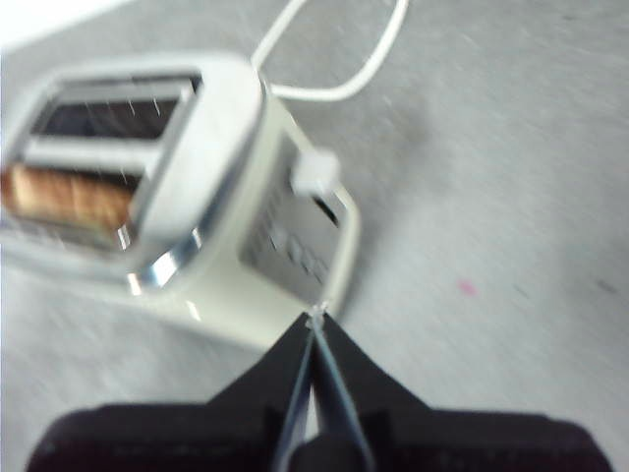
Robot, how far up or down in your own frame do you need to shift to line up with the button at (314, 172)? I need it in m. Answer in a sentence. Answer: The gripper-frame vertical offset from the gripper line to the button at (314, 172) comes out to 0.014 metres up.
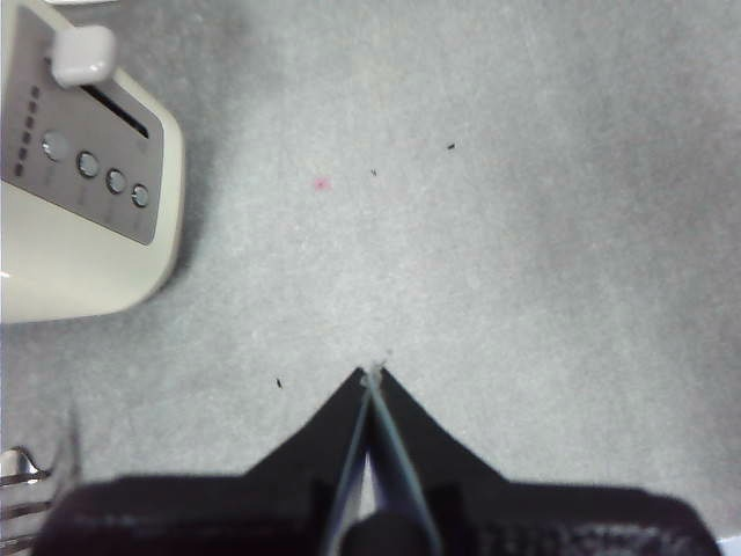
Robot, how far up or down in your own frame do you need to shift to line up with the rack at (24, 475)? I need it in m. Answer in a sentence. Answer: The gripper-frame vertical offset from the gripper line to the rack at (24, 475) comes out to 0.165 metres down.
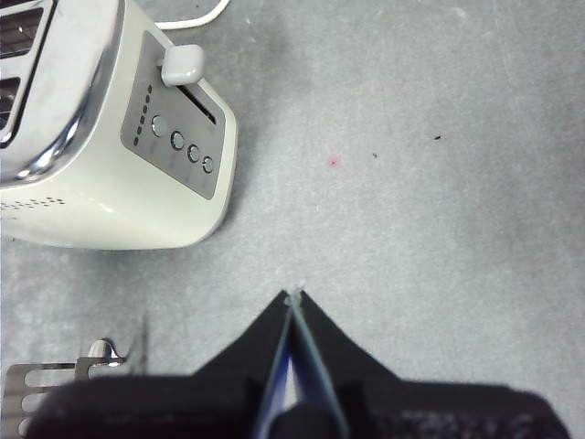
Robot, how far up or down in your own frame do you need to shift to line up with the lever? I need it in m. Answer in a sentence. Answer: The gripper-frame vertical offset from the gripper line to the lever comes out to 0.068 metres up.
